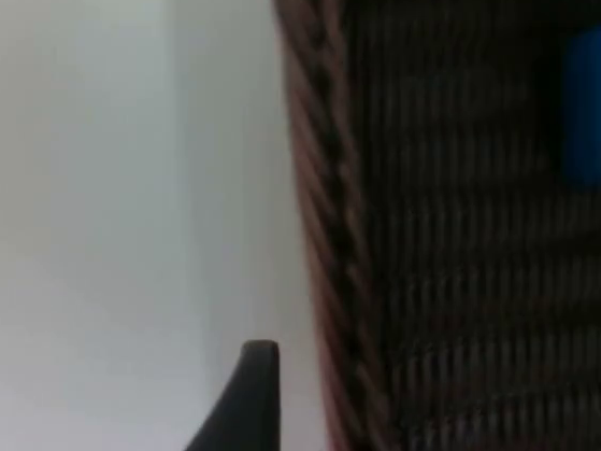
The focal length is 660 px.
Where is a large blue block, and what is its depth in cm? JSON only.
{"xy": [582, 108], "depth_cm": 22.3}
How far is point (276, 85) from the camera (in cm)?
23.5
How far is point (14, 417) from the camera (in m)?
0.208
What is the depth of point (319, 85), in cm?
16.3
